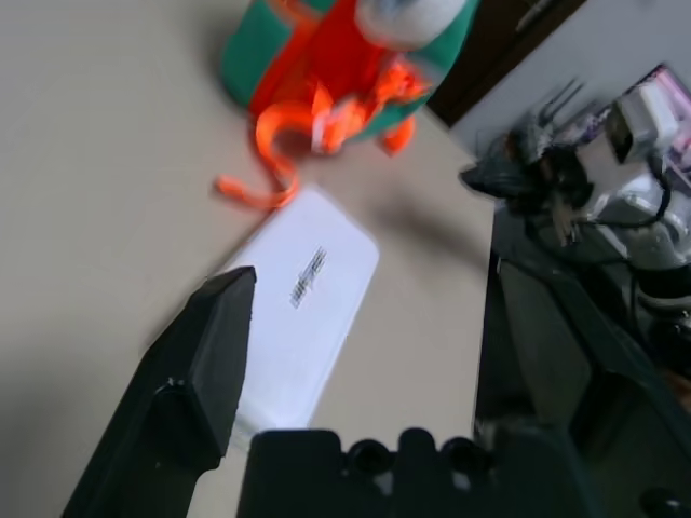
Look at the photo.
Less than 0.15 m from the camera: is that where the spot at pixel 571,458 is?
yes
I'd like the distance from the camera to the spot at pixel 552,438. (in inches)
about 2.6 in
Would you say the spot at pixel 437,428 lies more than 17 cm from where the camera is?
yes
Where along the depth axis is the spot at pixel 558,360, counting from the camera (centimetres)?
about 8.9 cm
